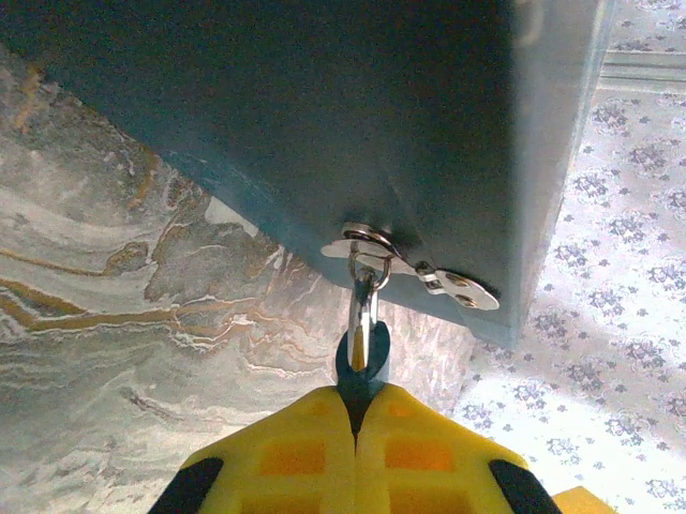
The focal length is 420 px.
If you measured from the camera, would the spot at pixel 528,425 or the spot at pixel 306,261 be closer? Answer in JSON. -> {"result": "spot at pixel 306,261"}
distance from camera to the spot at pixel 592,382 in m? Roughly is fine. Answer in JSON. -> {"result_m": 0.63}
What's the camera's distance to the spot at pixel 19,485 in m? Roughly is fine. Answer in JSON. -> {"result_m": 0.08}
For this image, is the camera closer to the spot at pixel 54,441 or not, when compared with the spot at pixel 642,495? Answer in JSON. -> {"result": true}
How far is the spot at pixel 306,261 from the spot at pixel 359,439 in m? Roughly is fine. Answer in JSON. -> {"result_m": 0.09}
How far from the camera would you say the spot at pixel 359,439 is in m? Roughly is fine. Answer in JSON. -> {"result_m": 0.07}
Tell me how far it is between the spot at pixel 592,382 and the spot at pixel 642,495. In m, please. Roughly is fine. Answer in JSON. -> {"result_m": 0.16}
